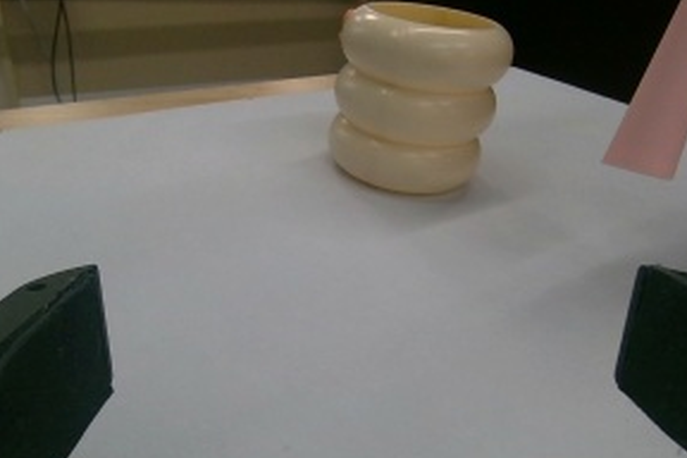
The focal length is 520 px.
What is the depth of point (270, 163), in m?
0.35
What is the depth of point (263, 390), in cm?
19.3
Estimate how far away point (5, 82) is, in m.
1.39
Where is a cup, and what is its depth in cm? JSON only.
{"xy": [421, 96], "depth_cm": 29.6}
